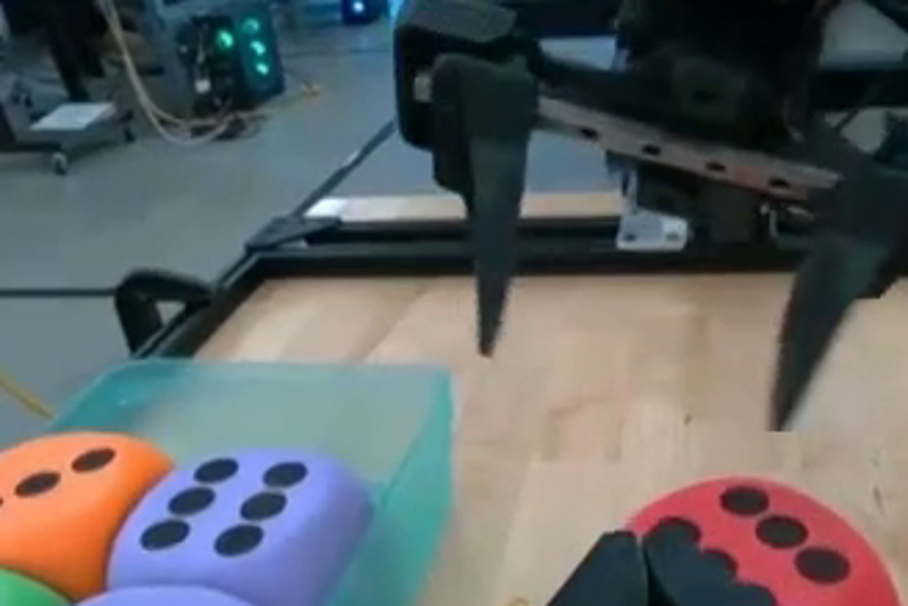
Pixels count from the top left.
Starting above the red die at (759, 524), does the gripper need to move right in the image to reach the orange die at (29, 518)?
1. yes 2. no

2

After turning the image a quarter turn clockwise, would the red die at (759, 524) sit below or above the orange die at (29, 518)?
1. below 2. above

1

